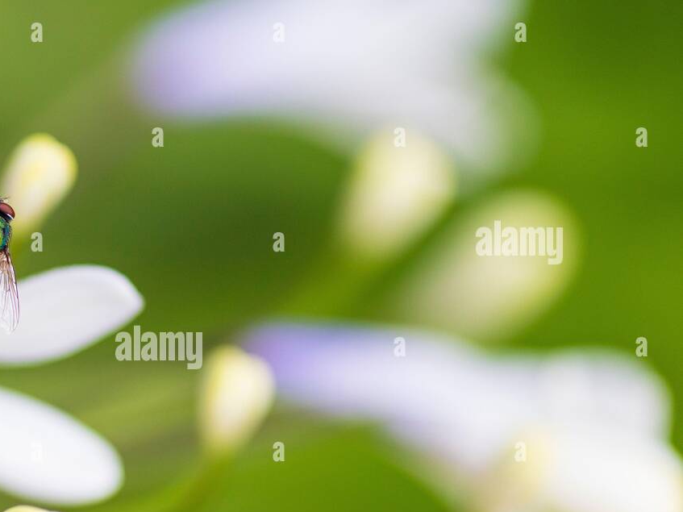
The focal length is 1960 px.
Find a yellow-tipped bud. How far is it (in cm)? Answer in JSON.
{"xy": [395, 194], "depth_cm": 16.4}
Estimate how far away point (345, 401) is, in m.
0.17
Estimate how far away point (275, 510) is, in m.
0.18
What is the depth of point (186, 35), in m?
0.17
